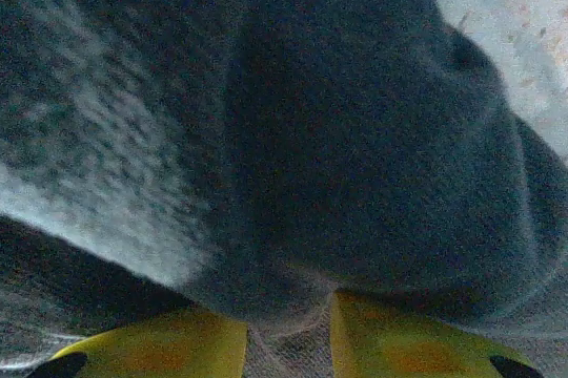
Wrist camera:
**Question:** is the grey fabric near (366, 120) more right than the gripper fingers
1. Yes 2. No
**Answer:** 1

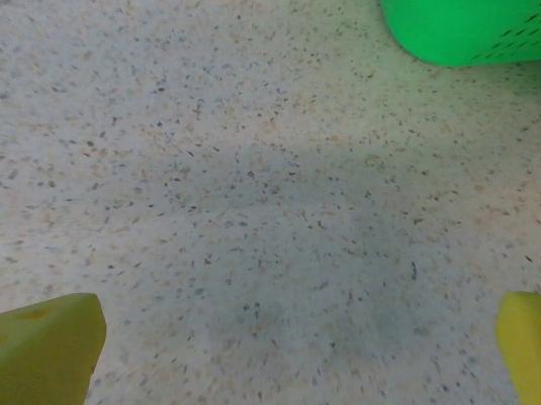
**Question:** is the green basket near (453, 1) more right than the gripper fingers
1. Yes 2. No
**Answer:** 1

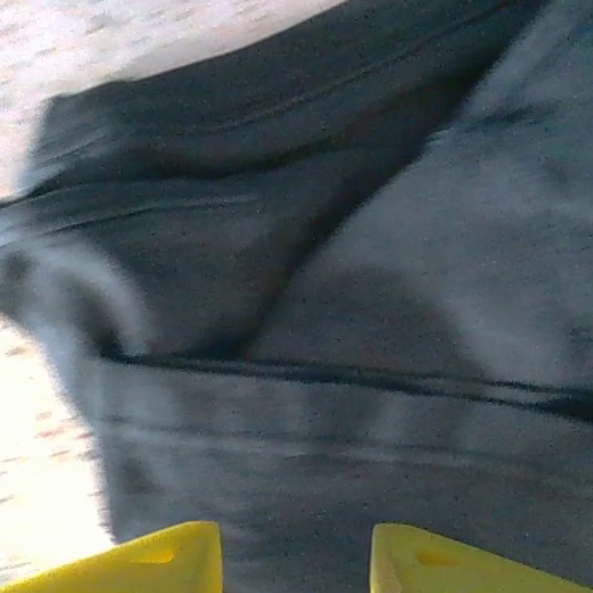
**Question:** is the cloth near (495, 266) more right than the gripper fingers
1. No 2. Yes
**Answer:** 2

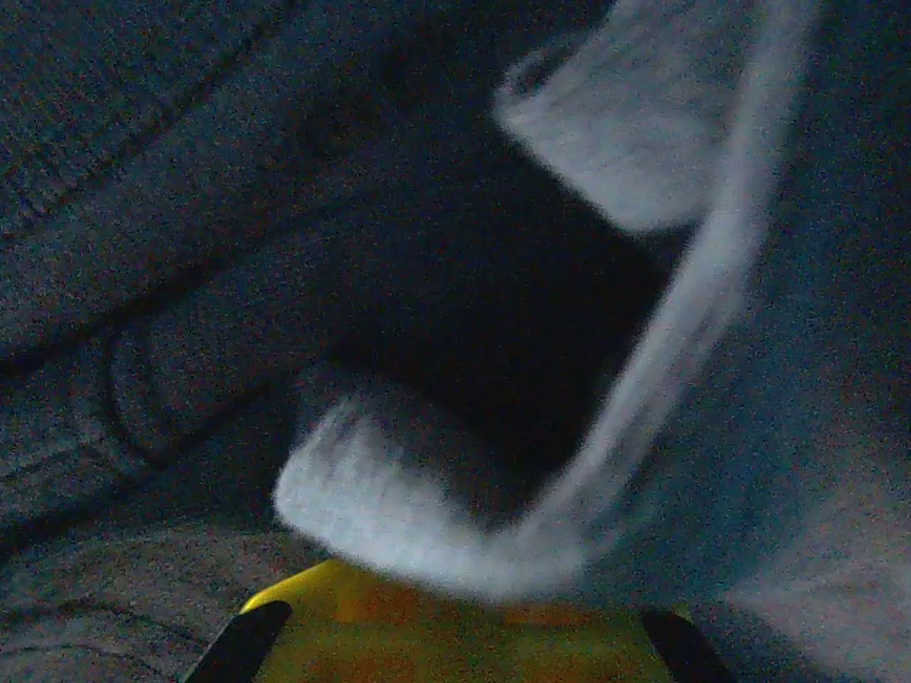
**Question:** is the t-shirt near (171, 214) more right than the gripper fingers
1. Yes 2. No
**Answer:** 2

